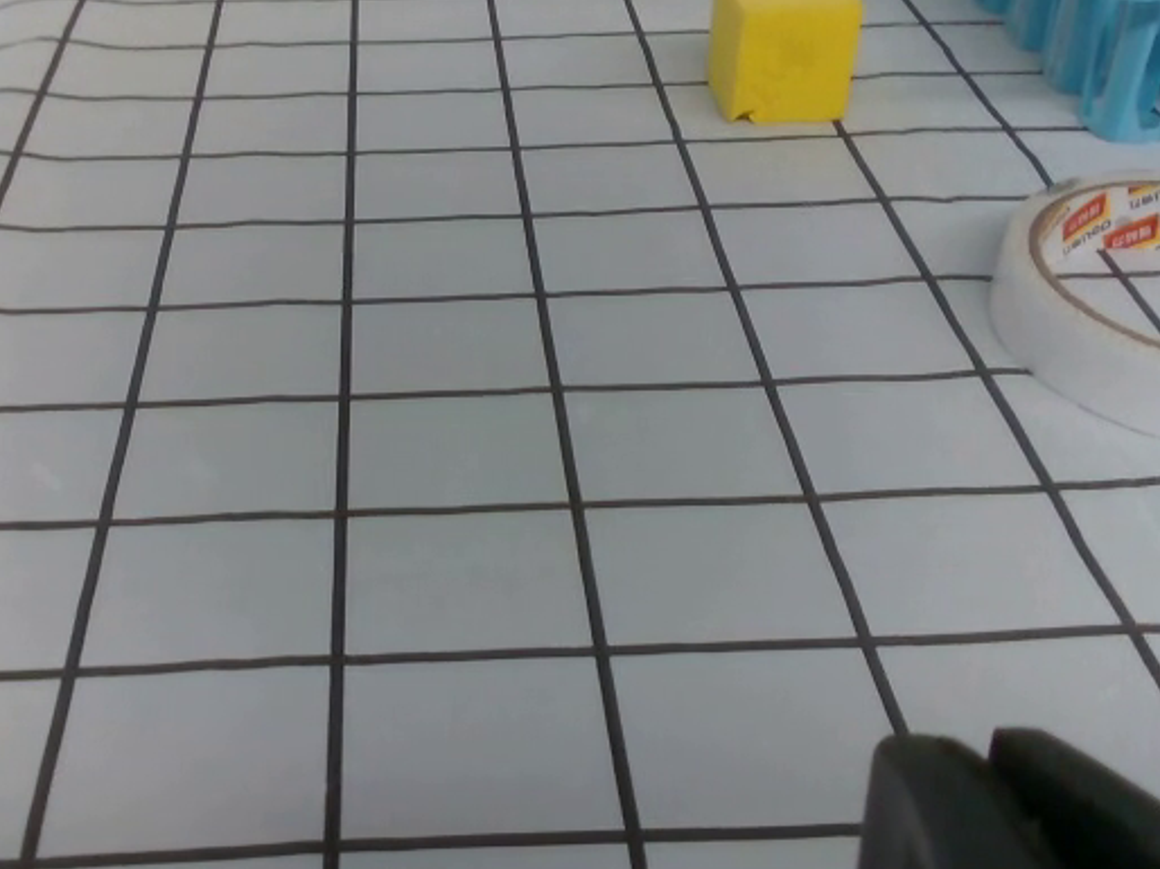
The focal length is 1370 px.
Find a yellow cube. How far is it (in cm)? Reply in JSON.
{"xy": [786, 19], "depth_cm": 40.6}
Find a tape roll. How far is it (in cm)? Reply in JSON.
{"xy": [1106, 366], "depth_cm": 30.5}
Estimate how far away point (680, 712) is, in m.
0.25
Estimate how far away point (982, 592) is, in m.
0.27
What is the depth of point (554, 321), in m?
0.34
